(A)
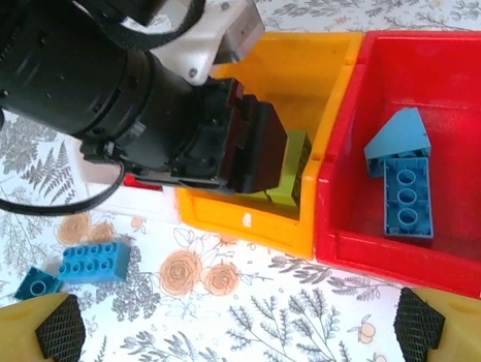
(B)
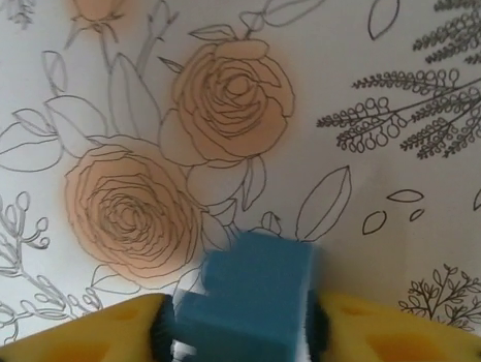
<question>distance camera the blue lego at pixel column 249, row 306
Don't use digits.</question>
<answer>Nine centimetres</answer>
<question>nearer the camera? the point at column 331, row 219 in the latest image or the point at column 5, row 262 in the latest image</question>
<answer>The point at column 331, row 219 in the latest image</answer>
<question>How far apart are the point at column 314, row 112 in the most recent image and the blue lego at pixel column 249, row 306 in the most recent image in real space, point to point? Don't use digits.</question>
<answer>Four centimetres</answer>
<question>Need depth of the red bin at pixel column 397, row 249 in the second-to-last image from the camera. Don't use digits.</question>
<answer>Twenty-six centimetres</answer>
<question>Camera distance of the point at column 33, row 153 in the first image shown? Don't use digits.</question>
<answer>Fifty-two centimetres</answer>
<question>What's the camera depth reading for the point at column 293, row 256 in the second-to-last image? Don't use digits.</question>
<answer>Thirty-three centimetres</answer>
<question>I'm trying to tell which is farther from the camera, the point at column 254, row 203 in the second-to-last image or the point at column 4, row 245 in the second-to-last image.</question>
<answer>The point at column 4, row 245 in the second-to-last image</answer>
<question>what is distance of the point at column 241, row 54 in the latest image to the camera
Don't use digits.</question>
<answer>Eight centimetres</answer>
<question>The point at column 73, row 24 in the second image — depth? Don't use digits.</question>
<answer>Nine centimetres</answer>
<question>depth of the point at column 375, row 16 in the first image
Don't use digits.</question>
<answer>Forty-three centimetres</answer>
